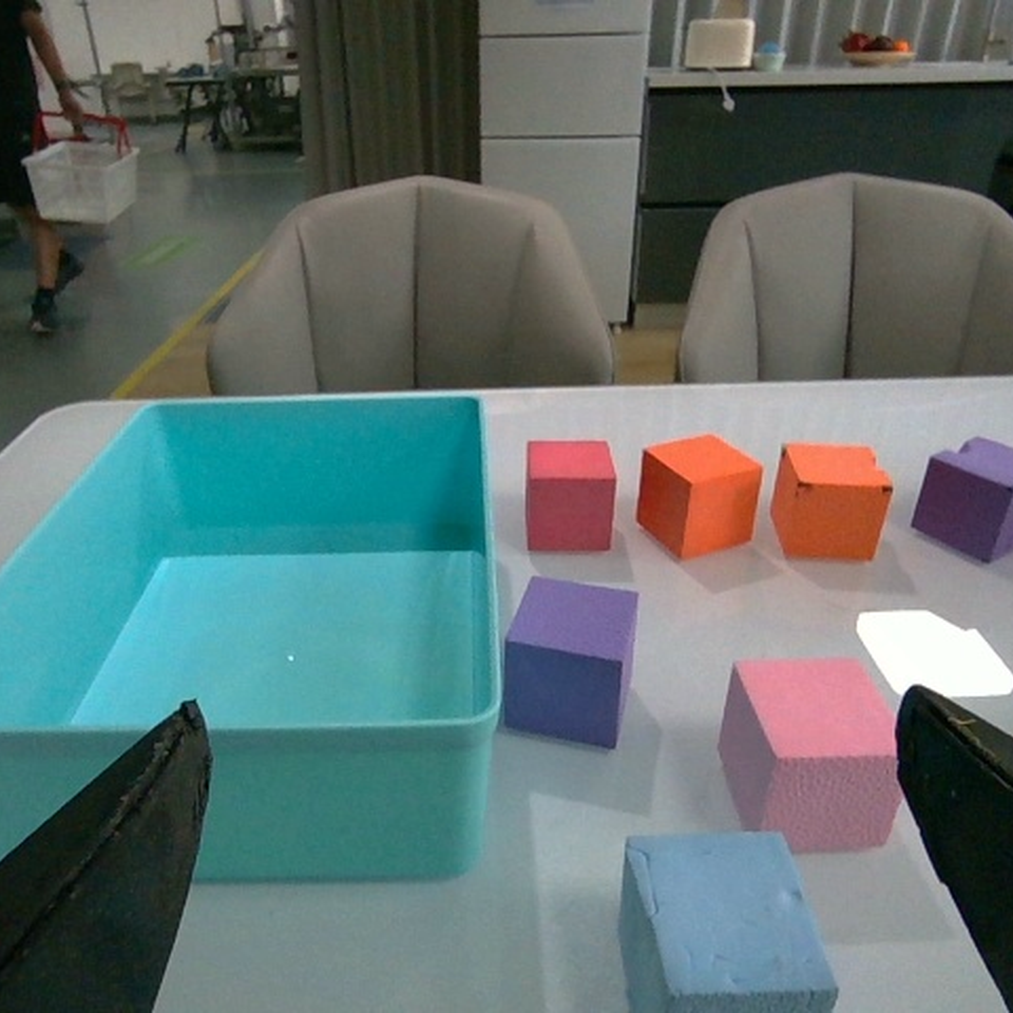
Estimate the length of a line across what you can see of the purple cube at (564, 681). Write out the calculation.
Real size: about 7.9 cm
Opposite edges: (556, 735), (580, 583)
Apparent size = sqrt((580 - 556)^2 + (735 - 583)^2) = 154 px
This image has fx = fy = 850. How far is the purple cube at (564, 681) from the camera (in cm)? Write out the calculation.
Depth = focal length * real size / apparent size = 850 * 7.9 / 154 = 43.6 cm
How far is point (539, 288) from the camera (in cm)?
99.6
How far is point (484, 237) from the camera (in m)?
1.036
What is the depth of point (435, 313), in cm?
106.3
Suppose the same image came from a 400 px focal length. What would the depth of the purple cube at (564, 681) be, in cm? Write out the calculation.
Depth = focal length * real size / apparent size = 400 * 7.9 / 154 = 20.5 cm
